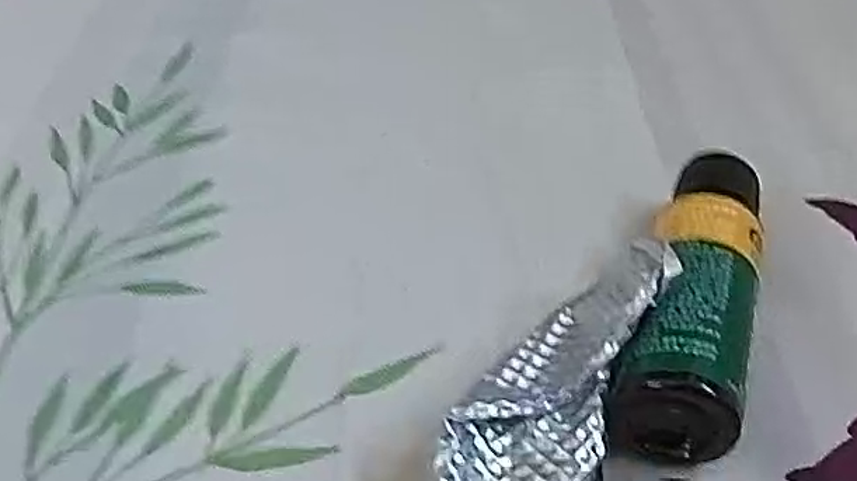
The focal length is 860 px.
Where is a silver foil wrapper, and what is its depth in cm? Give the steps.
Location: (522, 446)
Endpoints: (444, 422), (600, 474)
Size in pixels = √((600 - 444)² + (474 - 422)²) = 164 px
True size ≈ 2.7 cm
Depth = focal length · true size / size in pixels = 860 · 2.7 / 164 = 14.2 cm
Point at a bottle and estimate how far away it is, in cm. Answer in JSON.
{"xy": [678, 382], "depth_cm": 13.7}
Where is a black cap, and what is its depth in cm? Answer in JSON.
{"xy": [717, 174], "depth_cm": 17.7}
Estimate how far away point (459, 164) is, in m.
0.208
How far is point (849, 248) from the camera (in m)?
0.188
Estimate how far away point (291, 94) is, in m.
0.231
